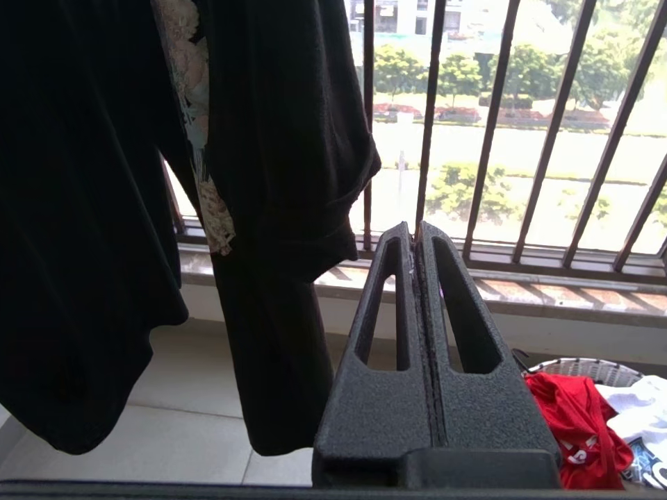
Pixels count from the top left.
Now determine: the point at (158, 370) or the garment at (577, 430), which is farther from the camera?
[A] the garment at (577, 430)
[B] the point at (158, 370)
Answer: [B]
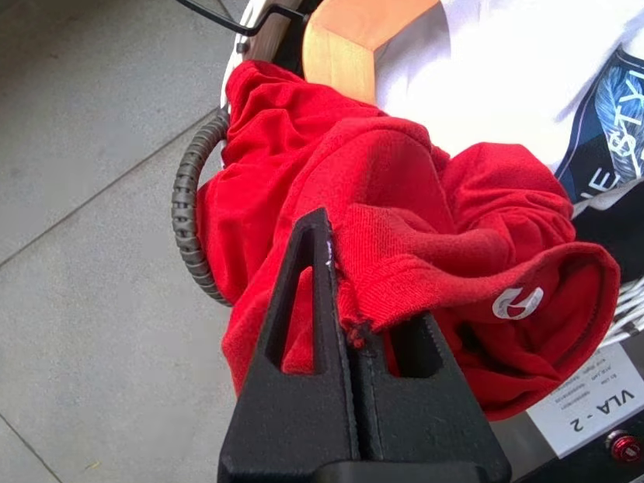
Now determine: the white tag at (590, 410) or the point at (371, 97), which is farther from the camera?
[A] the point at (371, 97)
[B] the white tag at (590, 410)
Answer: [B]
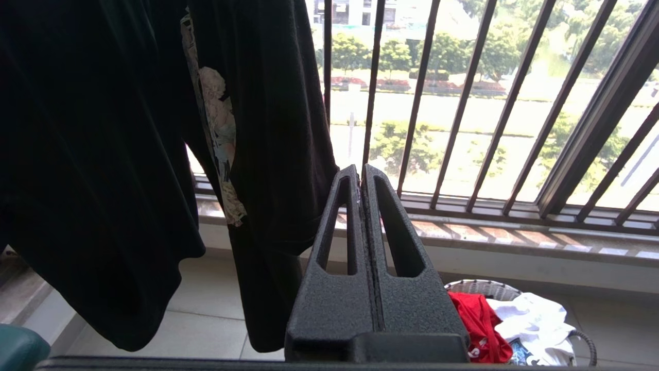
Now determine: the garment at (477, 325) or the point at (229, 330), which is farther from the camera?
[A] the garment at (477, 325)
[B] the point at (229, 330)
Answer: [B]
